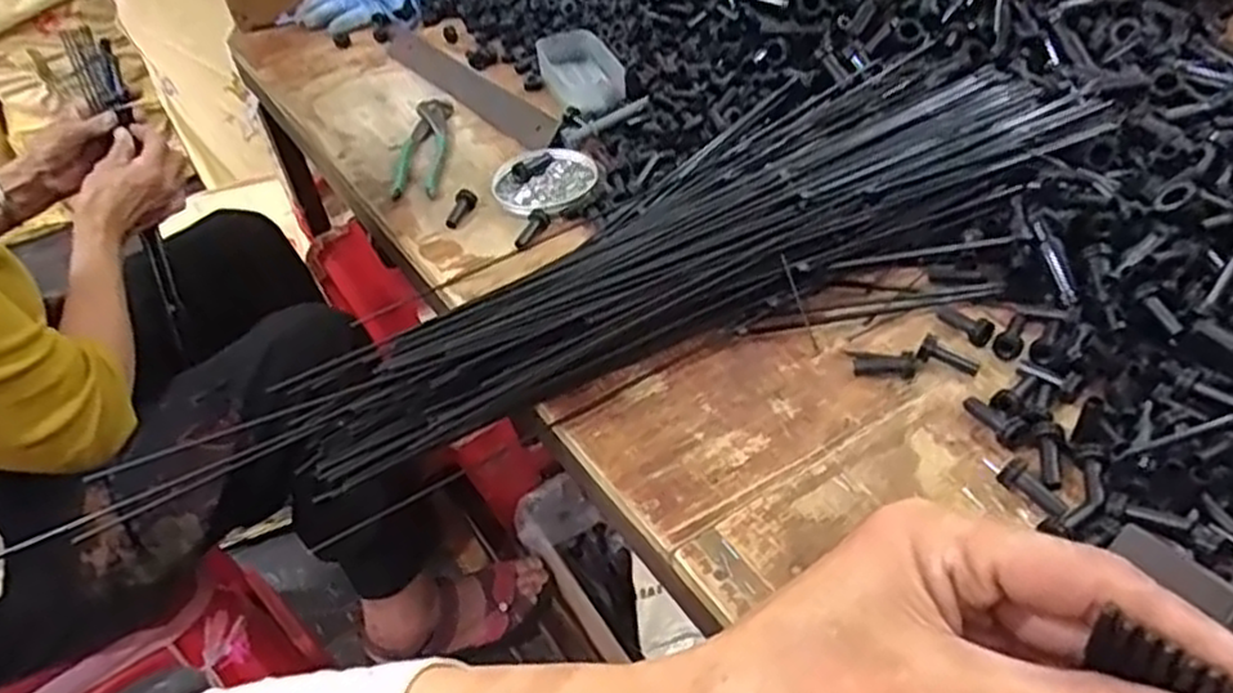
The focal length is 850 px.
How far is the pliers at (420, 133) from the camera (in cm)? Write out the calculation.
Edges: (427, 99), (398, 199)
True size across the line of sight ~ 9.8 cm
Apparent size = sqrt((427 - 398)**2 + (199 - 99)**2) = 104 px
Distance = focal length * true size / apparent size = 850 * 9.8 / 104 = 80.1 cm
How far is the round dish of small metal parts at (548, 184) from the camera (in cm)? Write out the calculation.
Edges: (490, 187), (599, 175)
True size across the line of sight ~ 9.6 cm
Apparent size = sqrt((599 - 490)**2 + (187 - 175)**2) = 110 px
Distance = focal length * true size / apparent size = 850 * 9.6 / 110 = 74.2 cm
